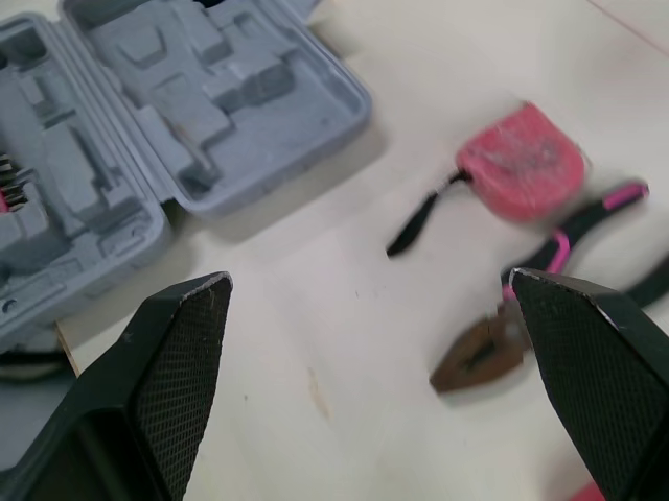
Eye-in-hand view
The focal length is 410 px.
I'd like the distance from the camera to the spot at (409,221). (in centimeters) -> 21.8 cm
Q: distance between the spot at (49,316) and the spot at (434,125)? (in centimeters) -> 22.5 cm
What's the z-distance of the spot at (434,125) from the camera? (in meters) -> 0.240 m
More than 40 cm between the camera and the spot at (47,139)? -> no
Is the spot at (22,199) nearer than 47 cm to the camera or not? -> yes
